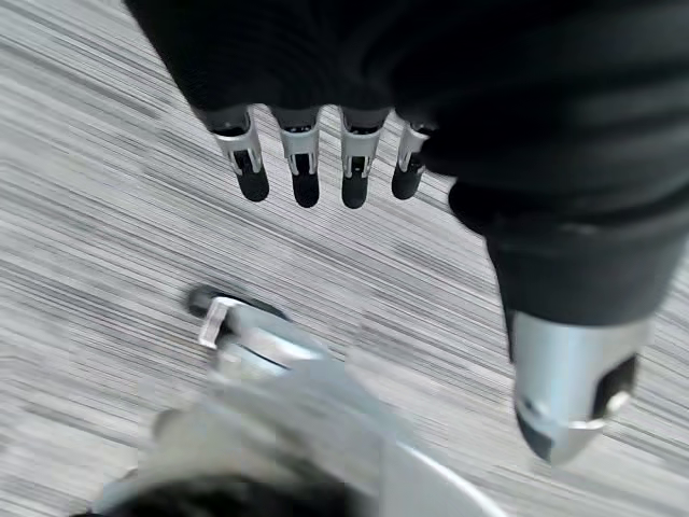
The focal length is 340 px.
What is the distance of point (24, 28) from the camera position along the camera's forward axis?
503 millimetres

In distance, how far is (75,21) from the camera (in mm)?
522

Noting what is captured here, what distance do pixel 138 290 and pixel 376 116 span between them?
55.9 cm

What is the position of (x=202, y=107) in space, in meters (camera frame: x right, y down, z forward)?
(-0.038, -0.044, 0.087)

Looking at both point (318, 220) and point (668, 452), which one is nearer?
point (318, 220)

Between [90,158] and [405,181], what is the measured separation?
57.2 cm

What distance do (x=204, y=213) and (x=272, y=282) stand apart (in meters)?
0.160

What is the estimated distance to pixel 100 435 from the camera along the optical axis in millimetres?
540

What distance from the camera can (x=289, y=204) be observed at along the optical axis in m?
0.595

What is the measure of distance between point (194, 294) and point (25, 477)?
0.384 meters

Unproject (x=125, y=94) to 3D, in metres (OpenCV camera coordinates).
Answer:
(-0.358, -0.291, 0.536)

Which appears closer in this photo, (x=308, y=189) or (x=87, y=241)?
(x=308, y=189)

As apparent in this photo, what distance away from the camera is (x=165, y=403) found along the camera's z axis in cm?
55.7

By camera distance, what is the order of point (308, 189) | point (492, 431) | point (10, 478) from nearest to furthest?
point (308, 189) < point (10, 478) < point (492, 431)

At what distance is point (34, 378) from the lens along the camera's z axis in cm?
51.4

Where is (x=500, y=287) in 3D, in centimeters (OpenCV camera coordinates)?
(3.0, 0.2, 6.8)

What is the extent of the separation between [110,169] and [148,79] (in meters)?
0.160

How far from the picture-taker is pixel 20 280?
503 mm

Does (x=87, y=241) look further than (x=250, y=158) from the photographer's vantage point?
Yes

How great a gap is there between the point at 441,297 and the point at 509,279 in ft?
2.056

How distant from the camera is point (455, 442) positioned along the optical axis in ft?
2.215

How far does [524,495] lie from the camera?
2.347 ft

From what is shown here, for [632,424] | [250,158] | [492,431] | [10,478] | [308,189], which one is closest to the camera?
[250,158]
